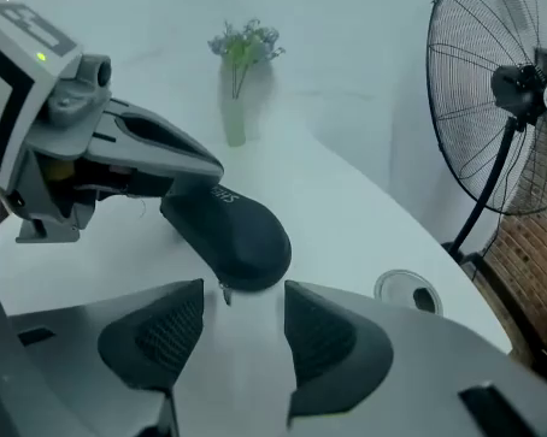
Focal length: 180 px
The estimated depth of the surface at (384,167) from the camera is 25.3 in.
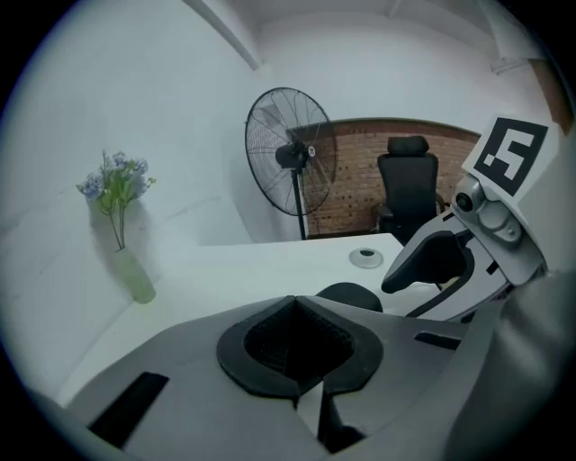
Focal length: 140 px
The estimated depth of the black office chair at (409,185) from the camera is 32.9 in.
